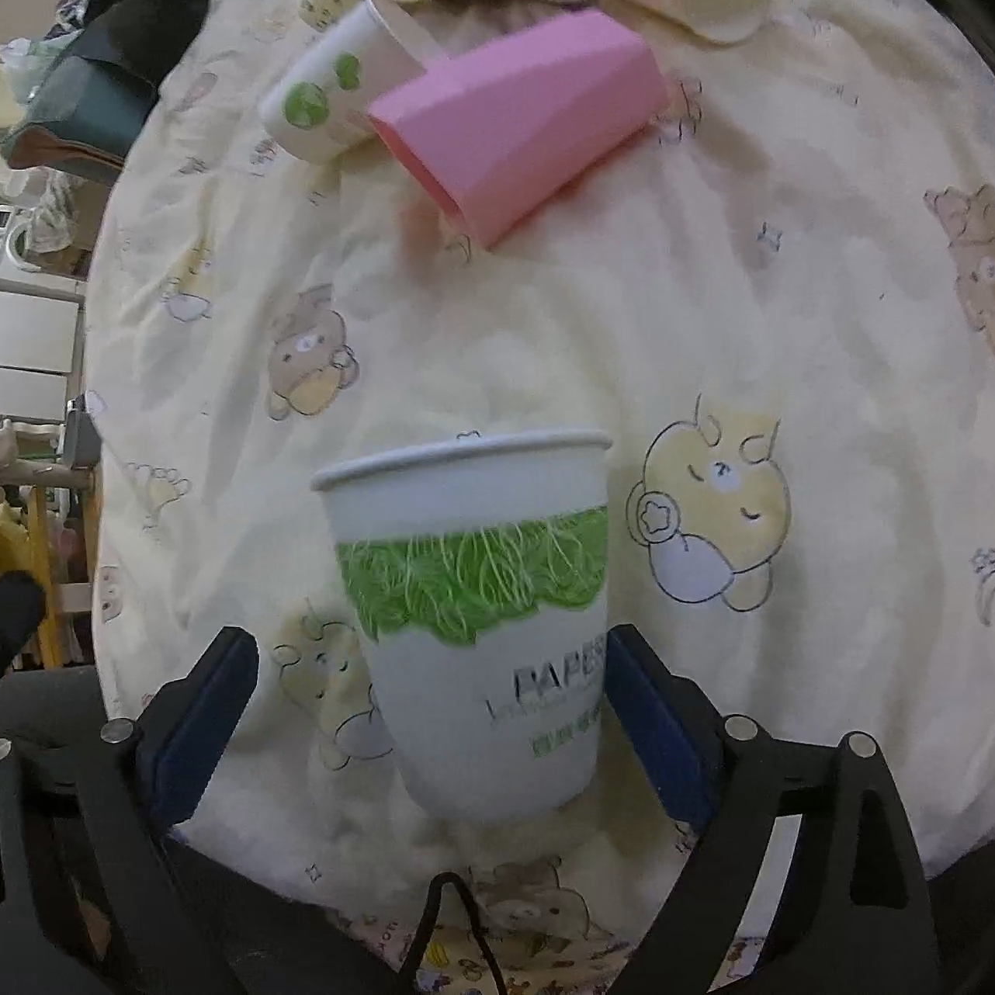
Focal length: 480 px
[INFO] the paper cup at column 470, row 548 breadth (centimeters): 5.2
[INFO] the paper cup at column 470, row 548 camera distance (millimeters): 82
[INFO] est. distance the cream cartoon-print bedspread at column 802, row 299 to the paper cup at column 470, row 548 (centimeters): 12.2
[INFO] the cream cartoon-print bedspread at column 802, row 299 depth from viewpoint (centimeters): 9.7
